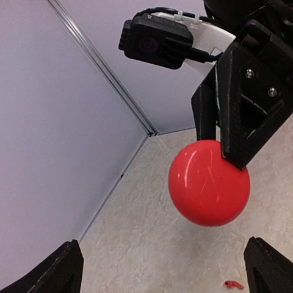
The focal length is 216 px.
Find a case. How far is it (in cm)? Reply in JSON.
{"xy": [209, 183], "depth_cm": 11.3}
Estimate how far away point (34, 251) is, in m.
0.528
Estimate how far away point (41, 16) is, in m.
0.607
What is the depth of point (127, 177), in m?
0.739
